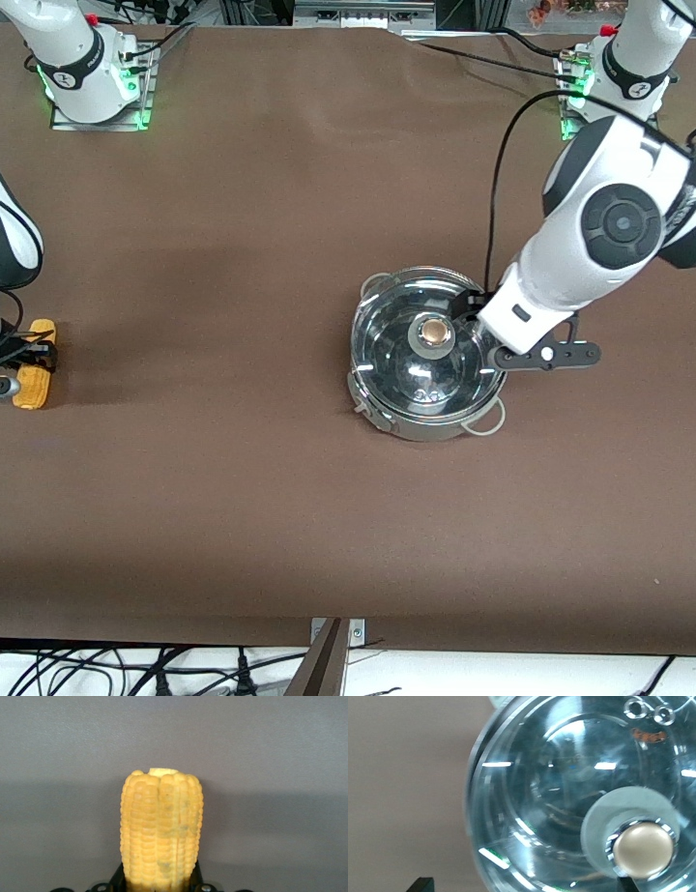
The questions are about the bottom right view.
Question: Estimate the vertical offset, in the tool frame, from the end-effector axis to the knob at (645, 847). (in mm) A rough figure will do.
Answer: 10 mm up

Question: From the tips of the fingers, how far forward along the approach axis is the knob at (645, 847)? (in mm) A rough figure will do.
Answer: 27 mm

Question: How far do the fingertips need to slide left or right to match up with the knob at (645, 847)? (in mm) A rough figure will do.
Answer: 72 mm right

